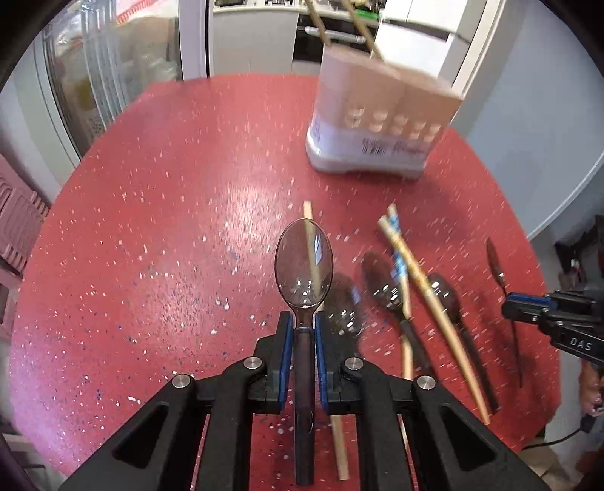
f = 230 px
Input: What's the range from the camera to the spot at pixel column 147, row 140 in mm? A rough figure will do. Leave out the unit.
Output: 252
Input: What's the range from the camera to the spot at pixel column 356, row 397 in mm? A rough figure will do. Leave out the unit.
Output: 67
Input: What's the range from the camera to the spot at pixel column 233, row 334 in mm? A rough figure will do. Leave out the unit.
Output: 154
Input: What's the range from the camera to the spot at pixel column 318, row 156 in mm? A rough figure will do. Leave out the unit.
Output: 233
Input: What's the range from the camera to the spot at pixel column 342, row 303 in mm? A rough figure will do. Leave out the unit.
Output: 163
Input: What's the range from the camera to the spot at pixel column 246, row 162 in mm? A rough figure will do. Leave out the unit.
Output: 241
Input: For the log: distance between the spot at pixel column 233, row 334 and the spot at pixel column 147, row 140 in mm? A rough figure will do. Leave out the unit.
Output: 305
